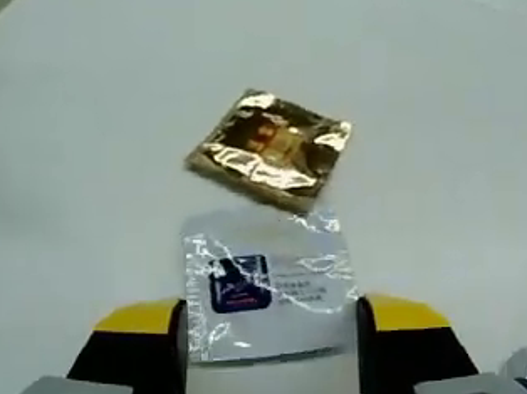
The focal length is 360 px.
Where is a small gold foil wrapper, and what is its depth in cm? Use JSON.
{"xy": [272, 148], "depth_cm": 17.5}
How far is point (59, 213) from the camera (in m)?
0.146
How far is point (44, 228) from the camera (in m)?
0.141
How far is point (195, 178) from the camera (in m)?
0.163
